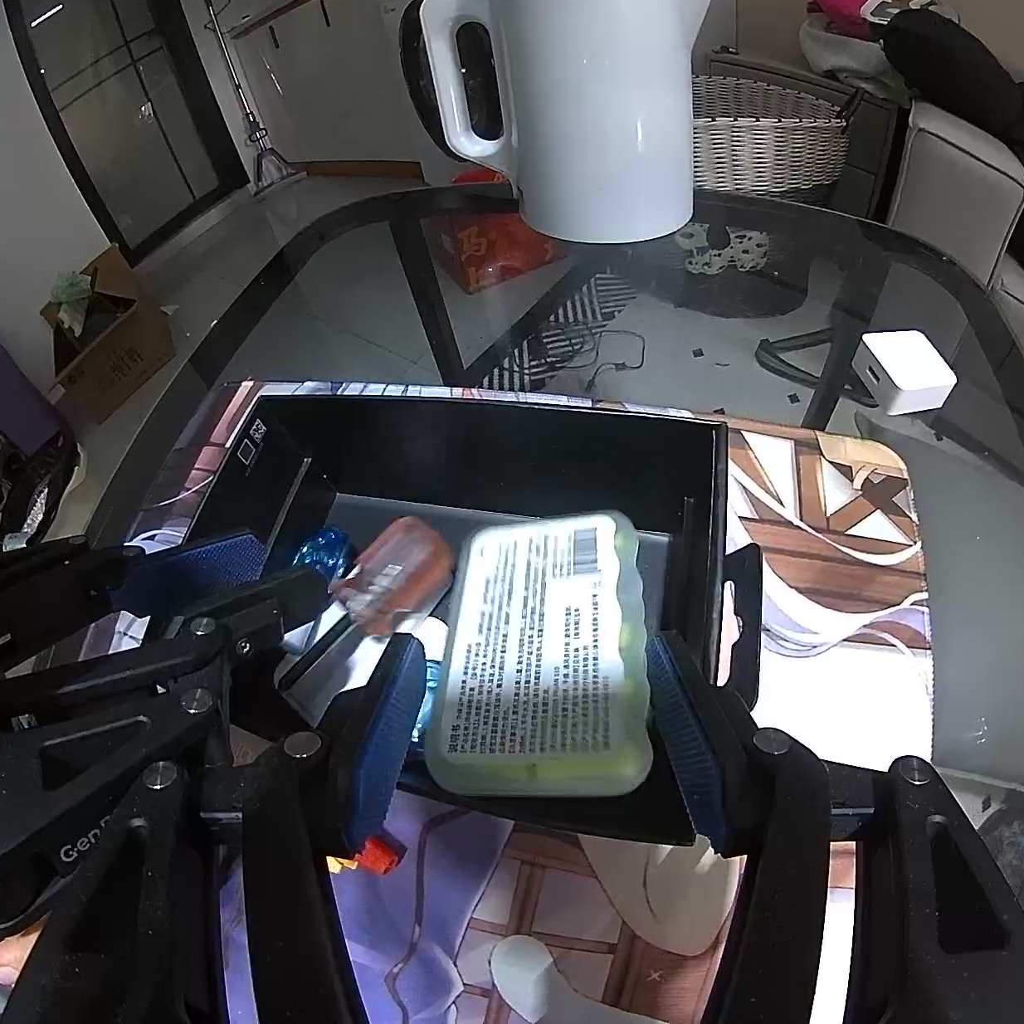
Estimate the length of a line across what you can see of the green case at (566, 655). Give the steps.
Physical size: about 4.6 cm
Edges: (443, 661), (645, 652)
Size in the image = sqrt((645 - 443)^2 + (661 - 652)^2) = 202 px
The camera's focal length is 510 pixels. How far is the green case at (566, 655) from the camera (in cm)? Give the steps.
Distance from the camera = focal length * physical size / size in the image = 510 * 4.6 / 202 = 11.6 cm
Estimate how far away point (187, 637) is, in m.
0.09
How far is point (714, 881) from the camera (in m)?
0.14
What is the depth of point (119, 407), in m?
1.07
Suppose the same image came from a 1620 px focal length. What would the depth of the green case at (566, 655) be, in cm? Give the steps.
Distance from the camera = focal length * physical size / size in the image = 1620 * 4.6 / 202 = 36.9 cm
